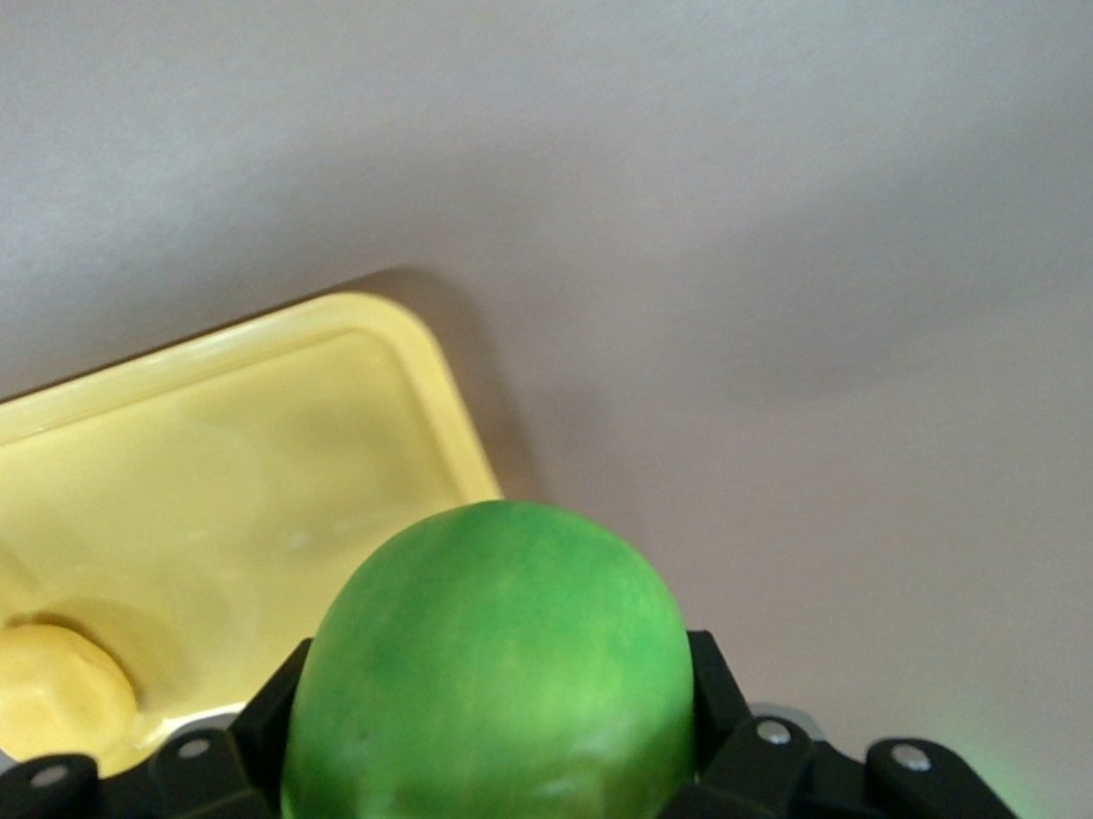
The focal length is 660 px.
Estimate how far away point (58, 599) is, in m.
0.366
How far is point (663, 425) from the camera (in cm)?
32.4
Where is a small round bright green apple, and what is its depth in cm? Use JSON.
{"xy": [499, 666], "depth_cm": 10.4}
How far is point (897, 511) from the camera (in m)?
0.348
